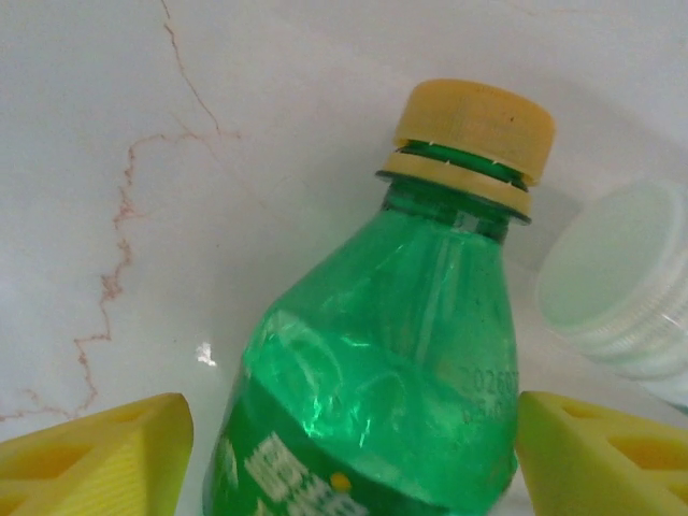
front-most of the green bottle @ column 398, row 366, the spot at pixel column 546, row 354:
green bottle @ column 398, row 366
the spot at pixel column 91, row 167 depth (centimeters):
12
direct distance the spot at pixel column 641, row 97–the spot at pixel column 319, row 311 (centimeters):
10
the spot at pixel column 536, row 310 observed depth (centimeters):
12
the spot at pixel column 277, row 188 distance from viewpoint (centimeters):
12
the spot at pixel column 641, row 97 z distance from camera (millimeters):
109
